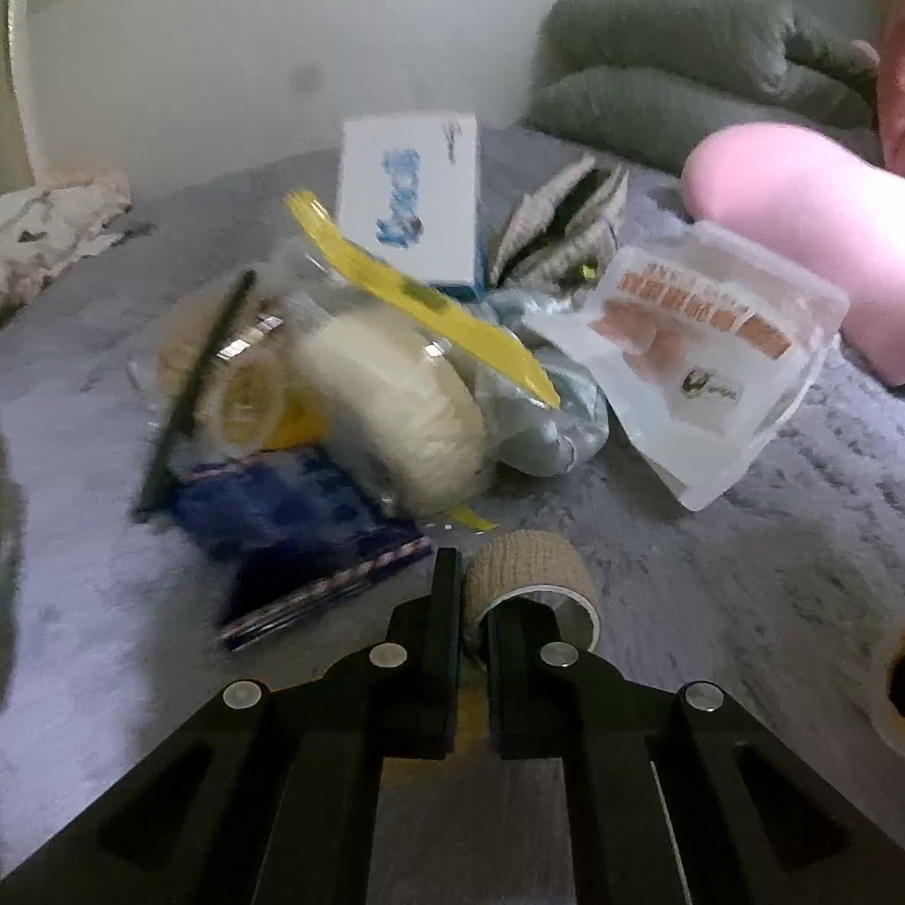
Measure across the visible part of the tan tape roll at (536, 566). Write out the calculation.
True span ~ 3.1 cm
Edge pixels: (464, 588), (596, 591)
Apparent span = sqrt((596 - 464)**2 + (591 - 588)**2) = 132 px
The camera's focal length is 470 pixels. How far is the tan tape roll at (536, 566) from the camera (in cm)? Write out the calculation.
Distance = focal length * true span / apparent span = 470 * 3.1 / 132 = 11.0 cm
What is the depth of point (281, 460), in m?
0.17
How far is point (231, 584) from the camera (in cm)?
14.4
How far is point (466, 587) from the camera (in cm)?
11.0
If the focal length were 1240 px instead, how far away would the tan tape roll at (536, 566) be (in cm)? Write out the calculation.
Distance = focal length * true span / apparent span = 1240 * 3.1 / 132 = 29.1 cm
